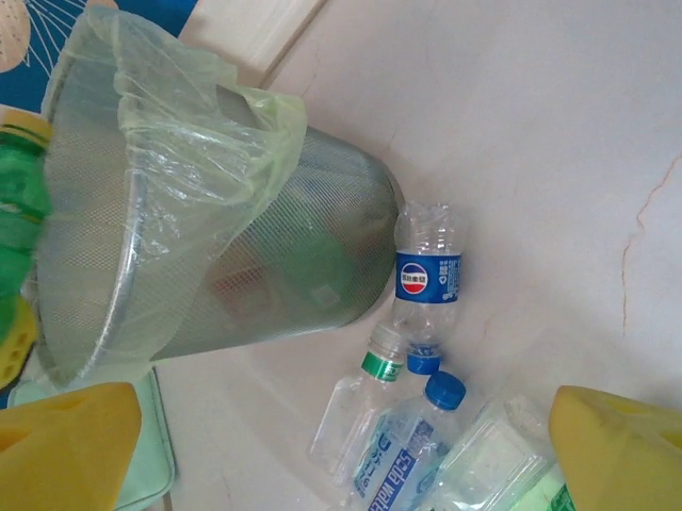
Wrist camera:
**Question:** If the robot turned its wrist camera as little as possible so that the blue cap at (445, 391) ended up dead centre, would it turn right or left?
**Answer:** right

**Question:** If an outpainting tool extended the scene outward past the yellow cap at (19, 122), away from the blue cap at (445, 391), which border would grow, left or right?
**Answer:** left

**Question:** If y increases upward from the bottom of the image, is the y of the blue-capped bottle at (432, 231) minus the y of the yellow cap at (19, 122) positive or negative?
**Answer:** negative

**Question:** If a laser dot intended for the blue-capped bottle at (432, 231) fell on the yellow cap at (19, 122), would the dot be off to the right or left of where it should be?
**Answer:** left

